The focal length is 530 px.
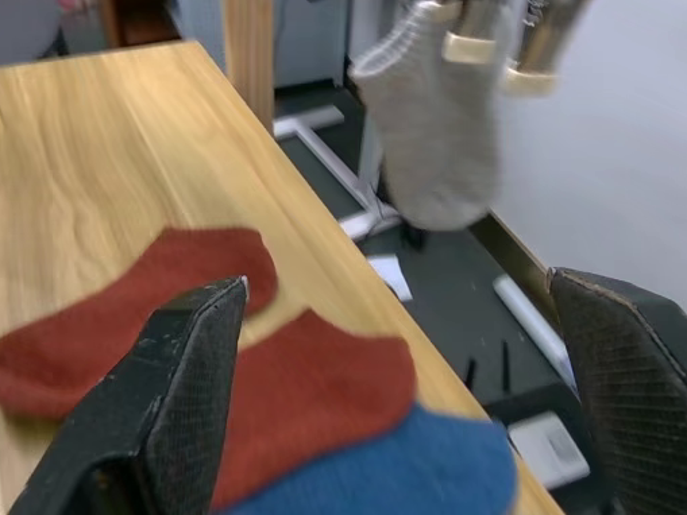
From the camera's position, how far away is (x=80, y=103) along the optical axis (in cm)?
47.0

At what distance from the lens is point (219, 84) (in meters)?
0.515

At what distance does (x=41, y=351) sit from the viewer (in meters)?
0.286

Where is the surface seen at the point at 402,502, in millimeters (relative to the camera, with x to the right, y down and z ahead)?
(29, 117, 256)

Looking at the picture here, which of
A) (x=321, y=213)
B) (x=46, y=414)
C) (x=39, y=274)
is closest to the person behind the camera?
(x=46, y=414)

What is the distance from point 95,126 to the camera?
17.68 inches

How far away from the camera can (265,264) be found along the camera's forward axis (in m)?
0.344

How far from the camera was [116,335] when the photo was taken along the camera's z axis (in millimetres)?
304

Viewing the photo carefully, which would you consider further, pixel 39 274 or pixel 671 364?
pixel 39 274

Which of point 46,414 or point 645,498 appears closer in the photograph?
point 645,498

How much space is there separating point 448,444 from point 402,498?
38 mm

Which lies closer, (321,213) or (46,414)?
(46,414)

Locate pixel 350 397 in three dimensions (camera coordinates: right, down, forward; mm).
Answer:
(4, 74, 284)

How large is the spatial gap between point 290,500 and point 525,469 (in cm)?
12.3

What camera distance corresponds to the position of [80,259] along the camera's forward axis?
1.145 ft

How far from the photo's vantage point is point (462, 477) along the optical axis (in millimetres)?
266

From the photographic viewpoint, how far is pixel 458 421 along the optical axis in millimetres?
287

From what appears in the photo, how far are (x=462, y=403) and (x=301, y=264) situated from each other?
0.138 metres

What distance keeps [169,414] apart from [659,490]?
0.064m

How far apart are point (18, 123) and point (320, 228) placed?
0.279 metres

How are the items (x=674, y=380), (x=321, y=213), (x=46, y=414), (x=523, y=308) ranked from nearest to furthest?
(x=674, y=380) < (x=46, y=414) < (x=321, y=213) < (x=523, y=308)

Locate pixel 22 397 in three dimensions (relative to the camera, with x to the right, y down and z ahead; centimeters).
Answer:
(-15.8, 6.9, 26.6)

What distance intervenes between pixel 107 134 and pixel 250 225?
6.51 inches
